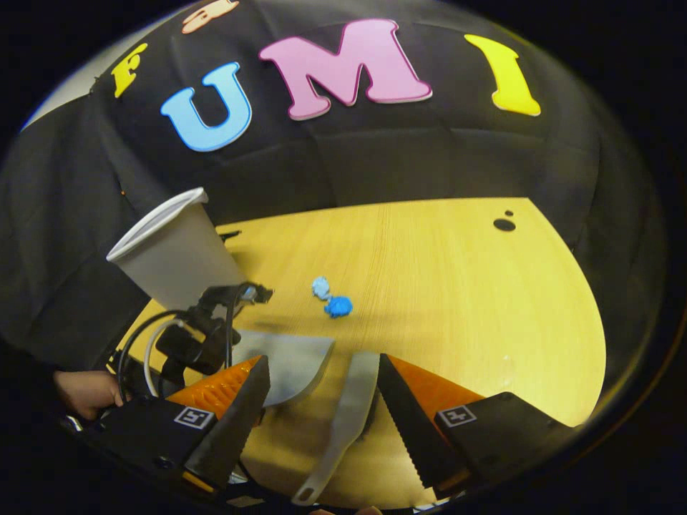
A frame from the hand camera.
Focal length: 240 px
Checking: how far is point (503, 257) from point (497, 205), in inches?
9
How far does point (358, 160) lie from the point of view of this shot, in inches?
22
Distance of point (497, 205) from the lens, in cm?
55
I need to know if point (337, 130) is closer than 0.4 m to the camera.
No
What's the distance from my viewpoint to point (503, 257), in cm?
42
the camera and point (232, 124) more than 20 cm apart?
Yes
